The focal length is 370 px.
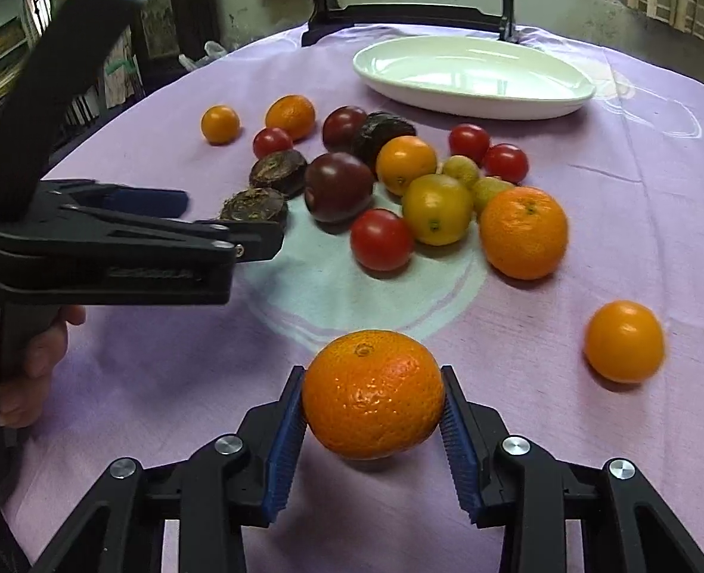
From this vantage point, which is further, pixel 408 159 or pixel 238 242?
pixel 408 159

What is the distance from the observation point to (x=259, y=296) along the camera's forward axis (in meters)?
0.18

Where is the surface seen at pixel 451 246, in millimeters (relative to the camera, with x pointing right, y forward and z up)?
(53, 190, 21)

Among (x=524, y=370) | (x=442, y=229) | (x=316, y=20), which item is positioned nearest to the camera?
(x=524, y=370)

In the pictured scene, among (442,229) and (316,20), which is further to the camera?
(316,20)

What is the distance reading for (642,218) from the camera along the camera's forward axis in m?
0.18

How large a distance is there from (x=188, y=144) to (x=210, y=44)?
3.529 feet

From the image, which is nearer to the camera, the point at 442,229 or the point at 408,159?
the point at 442,229

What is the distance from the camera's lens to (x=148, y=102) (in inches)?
17.33

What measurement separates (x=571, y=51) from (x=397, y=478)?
2.024ft

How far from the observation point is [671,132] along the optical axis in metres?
0.25

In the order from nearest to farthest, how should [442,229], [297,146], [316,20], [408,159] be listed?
[442,229]
[408,159]
[297,146]
[316,20]

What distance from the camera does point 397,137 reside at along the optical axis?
21.9 cm

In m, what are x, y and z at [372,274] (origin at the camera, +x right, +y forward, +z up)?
(0.010, 0.183, 0.006)

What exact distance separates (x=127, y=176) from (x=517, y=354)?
361 millimetres

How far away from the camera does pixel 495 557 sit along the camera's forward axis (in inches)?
3.64

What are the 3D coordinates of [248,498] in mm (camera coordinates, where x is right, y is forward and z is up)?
(-22, 64, -43)

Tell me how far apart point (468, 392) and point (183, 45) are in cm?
178.3

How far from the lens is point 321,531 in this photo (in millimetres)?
108

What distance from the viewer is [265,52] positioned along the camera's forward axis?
0.51m

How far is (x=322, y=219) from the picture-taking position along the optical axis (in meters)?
0.20

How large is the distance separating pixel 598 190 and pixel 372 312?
7.29 inches

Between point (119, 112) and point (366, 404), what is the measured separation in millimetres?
2146
